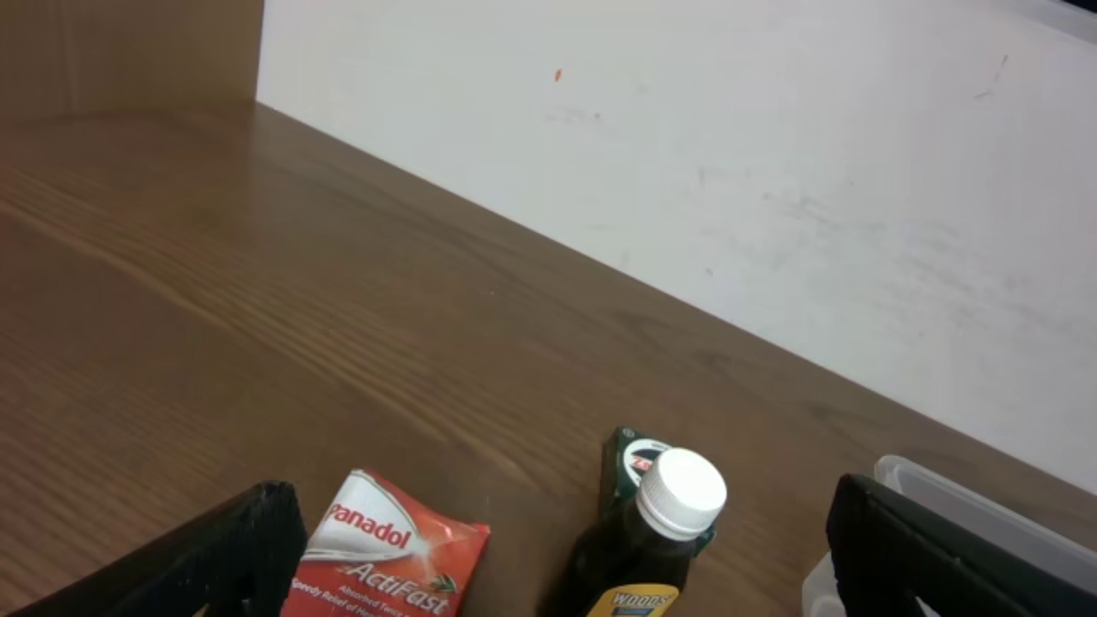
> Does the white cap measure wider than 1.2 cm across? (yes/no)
yes
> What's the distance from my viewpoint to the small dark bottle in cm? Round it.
I'd say 22 cm.
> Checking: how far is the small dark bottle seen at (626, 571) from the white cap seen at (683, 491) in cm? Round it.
Estimated: 4 cm.
